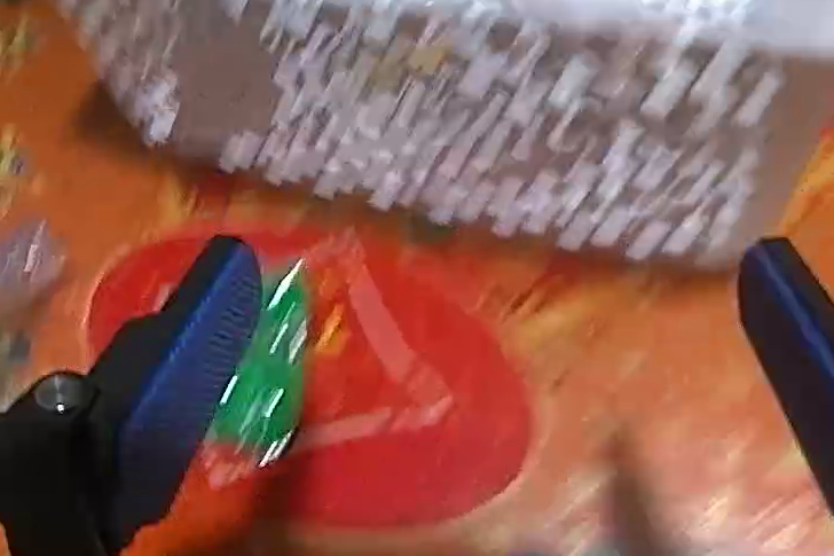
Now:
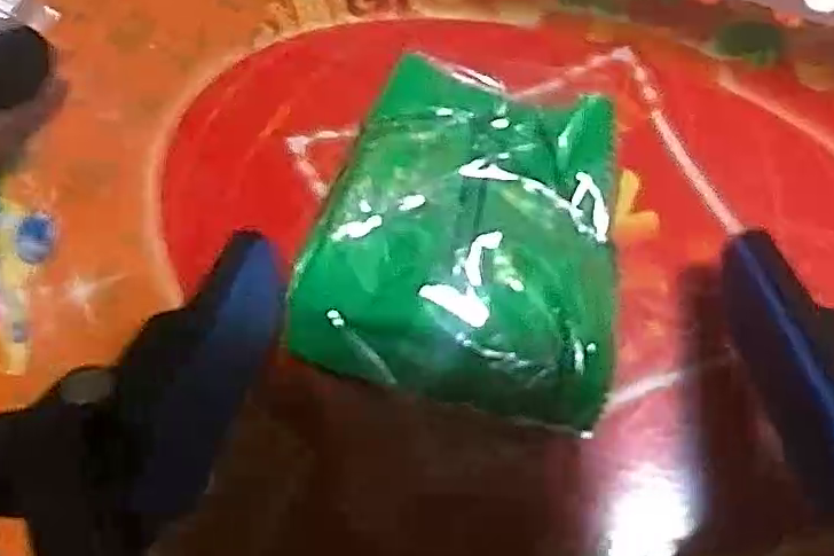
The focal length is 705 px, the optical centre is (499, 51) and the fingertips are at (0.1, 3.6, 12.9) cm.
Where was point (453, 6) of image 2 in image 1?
[251, 213]
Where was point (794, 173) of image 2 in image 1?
[434, 319]
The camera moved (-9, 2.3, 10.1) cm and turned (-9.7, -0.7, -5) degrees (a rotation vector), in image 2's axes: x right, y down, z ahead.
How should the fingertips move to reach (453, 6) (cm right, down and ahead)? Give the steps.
In image 1: (251, 213)
Lens distortion: too large to triangulate
Estimated depth ≈ 17.6 cm
Right of the camera = (x - centre x) · depth / focal length = (453 - 499) · 17.6 / 705 = -1.1 cm
Down from the camera = (y - centre y) · depth / focal length = (6 - 51) · 17.6 / 705 = -1.1 cm
From the fingertips = (right, down, depth) - fingertips = (-1.1, -1.1, 17.6) - (0.1, 3.6, 12.9) = (-1.2, -4.7, 4.7) cm
Is that point where the fingertips would close? no
